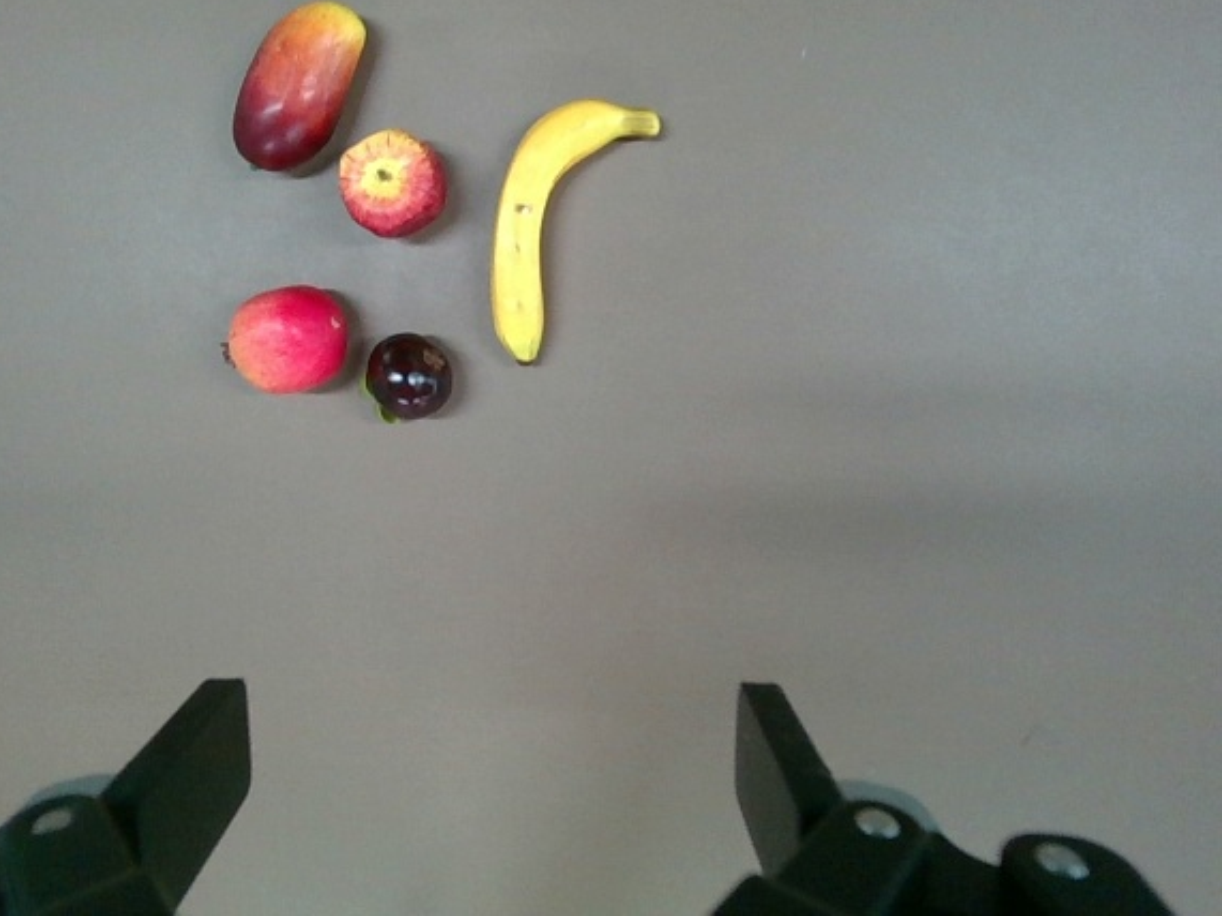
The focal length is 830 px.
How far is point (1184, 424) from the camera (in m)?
0.582
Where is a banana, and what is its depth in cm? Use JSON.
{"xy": [576, 129], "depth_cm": 55.1}
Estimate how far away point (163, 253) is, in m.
0.613
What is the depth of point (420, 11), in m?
0.580
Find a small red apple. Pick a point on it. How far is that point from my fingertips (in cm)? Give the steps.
Where the fingertips would meet: pixel (492, 725), depth ≈ 16.4 cm
Small red apple: pixel (392, 176), depth ≈ 53.3 cm
Ahead = object depth - fingertip depth = 53.3 - 16.4 = 36.9 cm
Right of the fingertips ≈ -8.7 cm
Down from the fingertips ≈ -21.4 cm
Total distance = √(ahead² + right² + down²) = √(36.9² + (-8.7)² + (-21.4)²) = 43.5 cm
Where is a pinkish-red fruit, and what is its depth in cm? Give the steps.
Pixel: (287, 337)
Edge pixels: (227, 339), (347, 339)
Span in pixels = 347 - 227 = 120 px
True span ≈ 7.8 cm
Depth = focal length · true span / span in pixels = 830 · 7.8 / 120 = 54.0 cm
